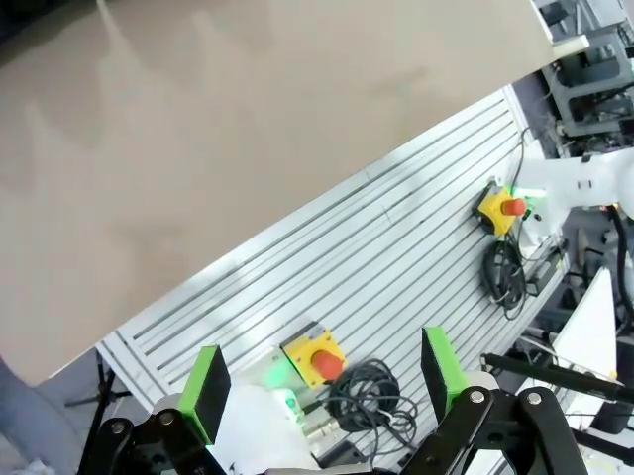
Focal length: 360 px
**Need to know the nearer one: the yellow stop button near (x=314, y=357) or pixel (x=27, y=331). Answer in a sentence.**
Between the yellow stop button near (x=314, y=357) and pixel (x=27, y=331), the lens is nearest to pixel (x=27, y=331).

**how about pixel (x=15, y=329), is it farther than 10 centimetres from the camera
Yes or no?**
Yes

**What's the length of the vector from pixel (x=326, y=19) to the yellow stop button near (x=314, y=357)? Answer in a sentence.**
The actual distance between pixel (x=326, y=19) and the yellow stop button near (x=314, y=357) is close to 49.0 centimetres.

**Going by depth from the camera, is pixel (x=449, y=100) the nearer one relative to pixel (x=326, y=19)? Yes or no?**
No

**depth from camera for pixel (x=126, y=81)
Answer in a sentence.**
From where the picture was taken, pixel (x=126, y=81) is about 33.4 centimetres away.

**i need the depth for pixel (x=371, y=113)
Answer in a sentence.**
The depth at pixel (x=371, y=113) is 46.2 centimetres.

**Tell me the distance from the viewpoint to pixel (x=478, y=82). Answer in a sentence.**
The estimated depth of pixel (x=478, y=82) from the camera is 54.8 centimetres.

